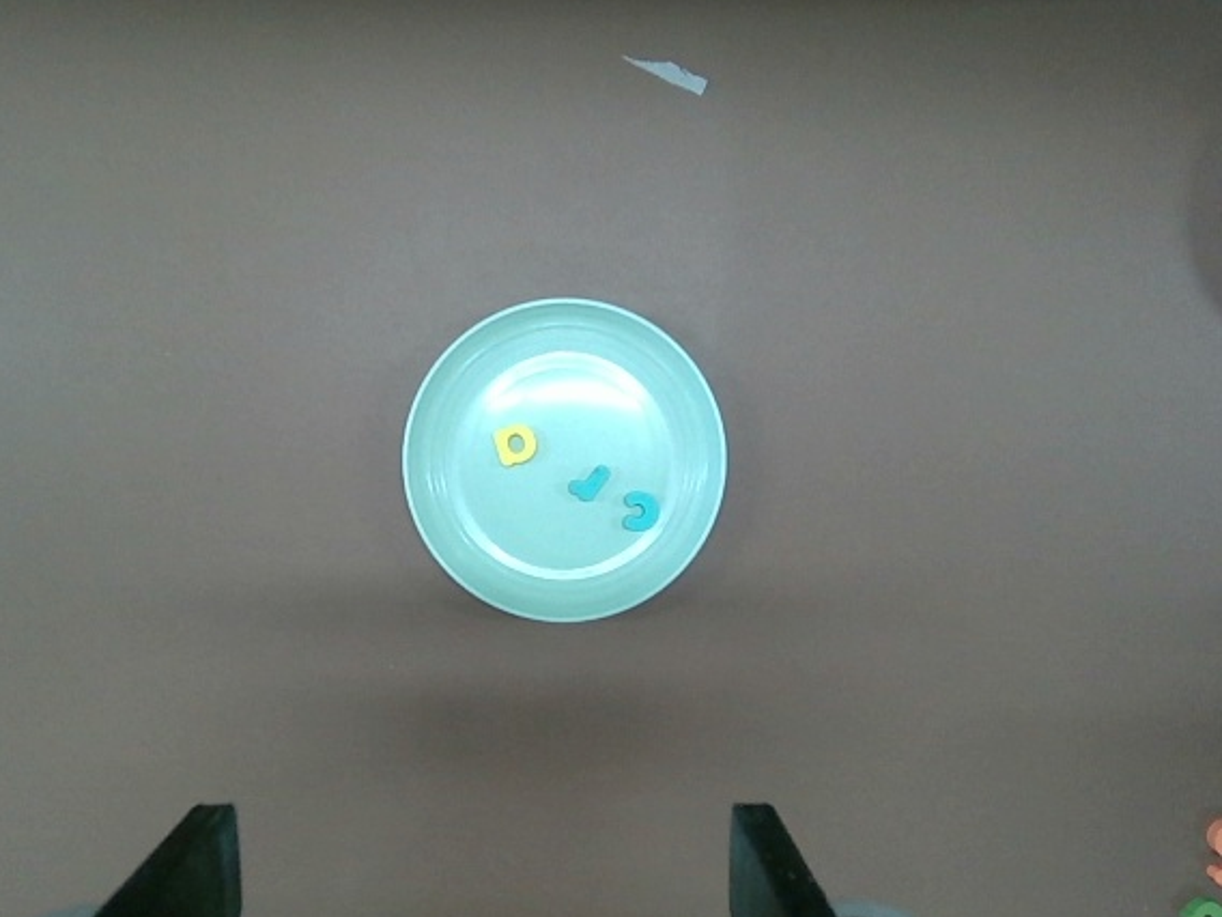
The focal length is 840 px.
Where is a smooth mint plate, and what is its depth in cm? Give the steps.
Pixel: (564, 433)
Edge pixels: (451, 574), (677, 347)
Span in the image = sqrt((677 - 451)^2 + (574 - 347)^2) = 320 px
Actual span ≈ 19.6 cm
Distance from the camera = focal length * actual span / span in the image = 840 * 19.6 / 320 = 51.5 cm
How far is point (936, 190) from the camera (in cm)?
52.1
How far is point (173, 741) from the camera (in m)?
0.551
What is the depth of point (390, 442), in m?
0.535
